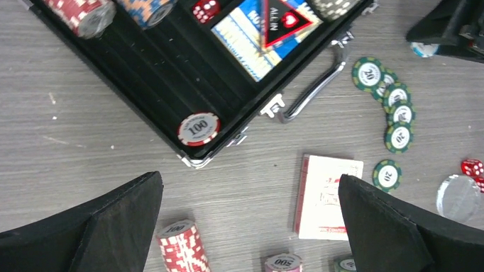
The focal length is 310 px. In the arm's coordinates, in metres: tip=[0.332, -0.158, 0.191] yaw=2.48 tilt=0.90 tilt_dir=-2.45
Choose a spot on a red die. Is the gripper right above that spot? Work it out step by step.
Red die: pixel (205, 8)
Spot straight below the gripper: (206, 161)
Offset right in the picture ≈ -0.006 m
Offset up in the picture ≈ 0.143 m
Picture right, in the arm's axes = (cos(yaw), sin(yaw)) = (cos(2.48), sin(2.48)) = (-0.789, 0.614)
Picture up, in the arm's axes = (-sin(yaw), cos(yaw)) = (-0.614, -0.789)
Move = offset right × picture right + offset up × picture up = -0.006 × (-0.789, 0.614) + 0.143 × (-0.614, -0.789) = (-0.083, -0.117) m
Goal = tip + move = (0.332, -0.158) + (-0.083, -0.117) = (0.249, -0.275) m
Distance to move = √((-0.083)² + (-0.117)²) = 0.143 m
Lined up (within 0.02 m)? 0.143 ≥ 0.02, so no
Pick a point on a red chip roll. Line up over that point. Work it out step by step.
Red chip roll: pixel (178, 236)
Spot straight below the gripper: (206, 161)
Offset right in the picture ≈ -0.029 m
Offset up in the picture ≈ -0.066 m
Picture right, in the arm's axes = (cos(yaw), sin(yaw)) = (cos(2.48), sin(2.48)) = (-0.789, 0.614)
Picture up, in the arm's axes = (-sin(yaw), cos(yaw)) = (-0.614, -0.789)
Move = offset right × picture right + offset up × picture up = -0.029 × (-0.789, 0.614) + (-0.066) × (-0.614, -0.789) = (0.063, 0.034) m
Goal = tip + move = (0.332, -0.158) + (0.063, 0.034) = (0.395, -0.124) m
Distance to move = √(0.063² + 0.034²) = 0.072 m
Lined up before the move (within 0.02 m)? 0.072 ≥ 0.02, so no
